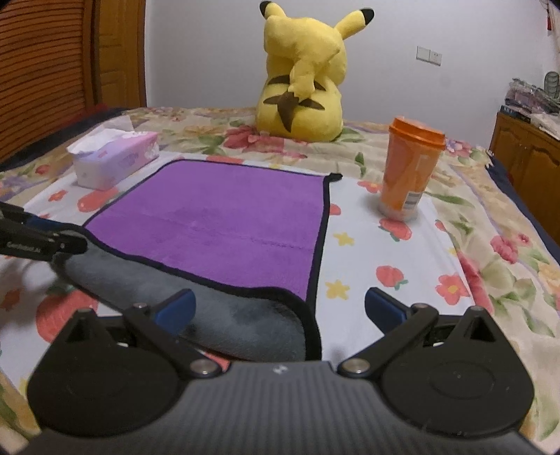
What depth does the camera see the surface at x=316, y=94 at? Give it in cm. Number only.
58.2
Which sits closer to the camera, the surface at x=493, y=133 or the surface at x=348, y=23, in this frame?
surface at x=348, y=23
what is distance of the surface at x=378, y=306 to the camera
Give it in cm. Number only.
11.4
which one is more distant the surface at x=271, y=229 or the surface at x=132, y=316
surface at x=271, y=229
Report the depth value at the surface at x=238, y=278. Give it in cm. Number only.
23.0
